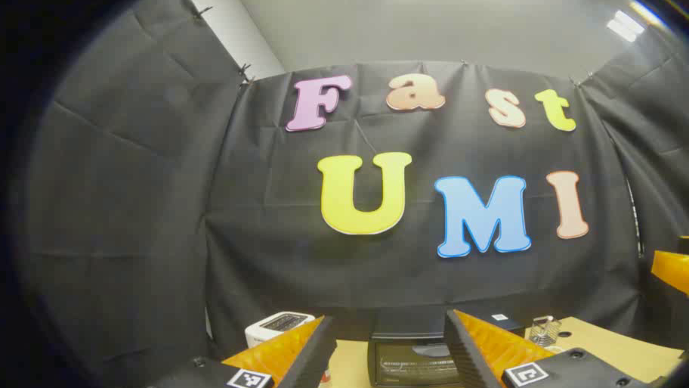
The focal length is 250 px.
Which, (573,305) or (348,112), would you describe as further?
(348,112)

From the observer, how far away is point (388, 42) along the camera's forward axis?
1818 mm

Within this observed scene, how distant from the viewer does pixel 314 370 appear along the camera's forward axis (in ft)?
0.300

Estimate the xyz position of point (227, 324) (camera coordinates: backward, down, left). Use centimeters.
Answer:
(-81.3, 61.6, 53.4)

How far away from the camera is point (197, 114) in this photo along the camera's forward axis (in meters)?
0.892

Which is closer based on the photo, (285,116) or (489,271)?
(489,271)

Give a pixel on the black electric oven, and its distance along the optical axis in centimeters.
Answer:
[415, 365], 39.0 centimeters

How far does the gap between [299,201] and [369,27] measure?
6.461 ft

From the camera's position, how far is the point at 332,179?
0.929 metres

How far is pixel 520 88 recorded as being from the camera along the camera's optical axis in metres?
0.932

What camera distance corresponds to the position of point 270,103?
1177mm

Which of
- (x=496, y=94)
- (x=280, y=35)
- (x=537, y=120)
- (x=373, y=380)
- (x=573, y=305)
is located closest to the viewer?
(x=373, y=380)

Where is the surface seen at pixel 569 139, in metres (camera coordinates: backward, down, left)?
(-0.762, -0.335, -1.066)

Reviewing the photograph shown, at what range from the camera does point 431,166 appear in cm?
87.2

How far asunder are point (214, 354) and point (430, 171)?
1.288m

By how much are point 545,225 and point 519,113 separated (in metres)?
0.622

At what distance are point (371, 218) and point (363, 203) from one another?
7.2 cm

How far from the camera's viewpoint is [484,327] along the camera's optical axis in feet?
0.323
